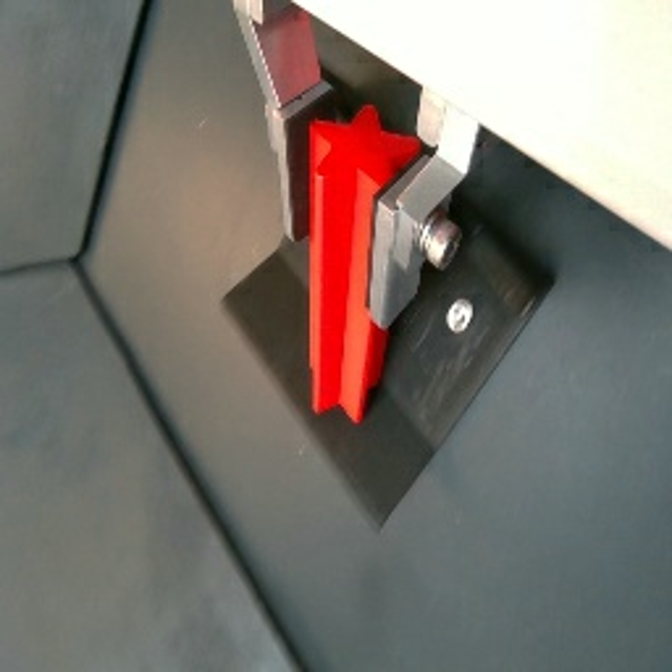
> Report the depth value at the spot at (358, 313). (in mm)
157 millimeters
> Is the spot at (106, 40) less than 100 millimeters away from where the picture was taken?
no
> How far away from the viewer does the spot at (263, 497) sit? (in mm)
269 millimeters
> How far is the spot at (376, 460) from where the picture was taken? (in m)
0.192 meters
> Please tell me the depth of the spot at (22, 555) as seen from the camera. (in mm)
279 millimeters
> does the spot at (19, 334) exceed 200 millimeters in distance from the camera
yes
